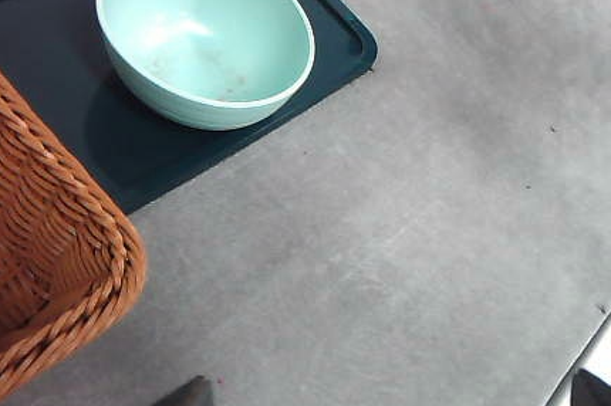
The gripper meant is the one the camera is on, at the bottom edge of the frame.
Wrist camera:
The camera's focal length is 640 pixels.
- camera-to-plate near column 27, row 23 distance: 15.1 inches
- claw alignment to the plate near column 27, row 23: 8.6 inches to the left, 2.2 inches up
- Hand cam up/down from the gripper axis for the bowl near column 205, row 33: Up
- the bowl near column 205, row 33 horizontal side vs hand: Left
- fingertip plane to the bowl near column 205, row 33: 13.4 inches
